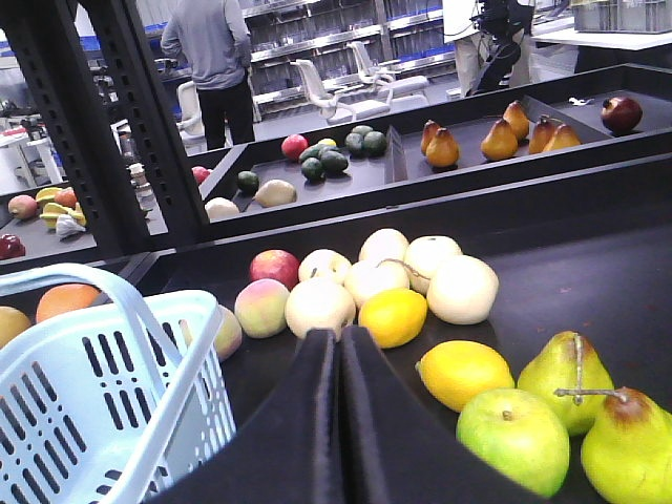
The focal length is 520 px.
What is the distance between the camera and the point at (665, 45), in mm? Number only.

1837

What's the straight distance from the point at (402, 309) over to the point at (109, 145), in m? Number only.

0.601

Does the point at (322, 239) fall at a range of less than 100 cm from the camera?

Yes.

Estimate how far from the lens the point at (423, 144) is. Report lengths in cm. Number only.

125.3

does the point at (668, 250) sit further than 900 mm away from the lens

No.

